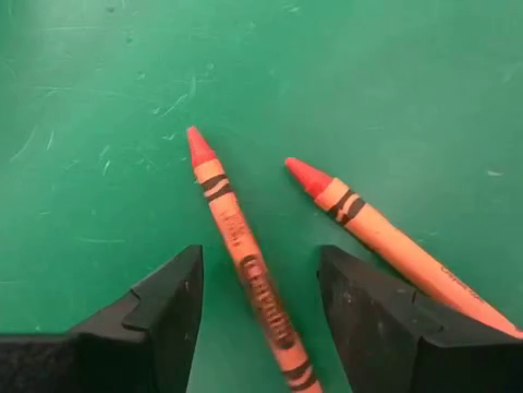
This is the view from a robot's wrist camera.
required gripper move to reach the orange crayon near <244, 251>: Left 6 mm, up 5 mm, back 4 mm
